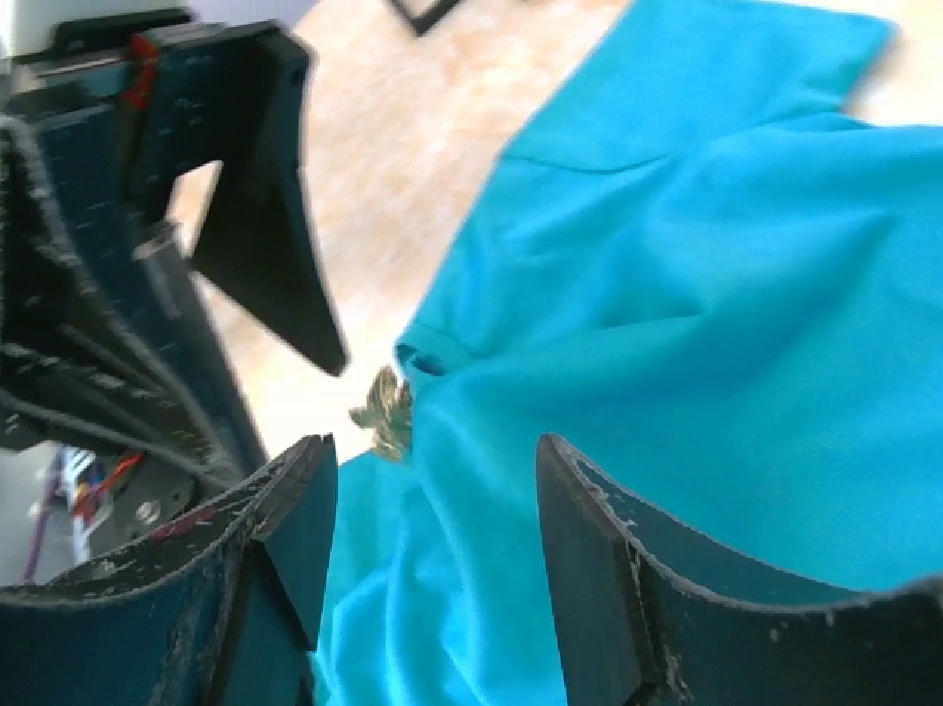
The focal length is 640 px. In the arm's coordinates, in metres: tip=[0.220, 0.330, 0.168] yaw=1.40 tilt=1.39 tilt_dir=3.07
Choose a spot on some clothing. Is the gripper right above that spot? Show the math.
Clothing: at (751, 296)
Spot straight below the gripper: (614, 560)
Error right in the picture ≈ 0.075 m
Error up in the picture ≈ 0.092 m
Picture right, in the arm's axes = (cos(yaw), sin(yaw)) = (cos(1.40), sin(1.40)) = (0.170, 0.985)
Picture up, in the arm's axes = (-sin(yaw), cos(yaw)) = (-0.985, 0.170)
Move = error right · picture right + error up · picture up = 0.075 · (0.170, 0.985) + 0.092 · (-0.985, 0.170) = (-0.078, 0.090) m
Goal = tip + move = (0.220, 0.330) + (-0.078, 0.090) = (0.142, 0.420) m
Length of the move = √((-0.078)² + 0.090²) = 0.119 m
Lined up (within 0.02 m)? 0.119 ≥ 0.02, so no
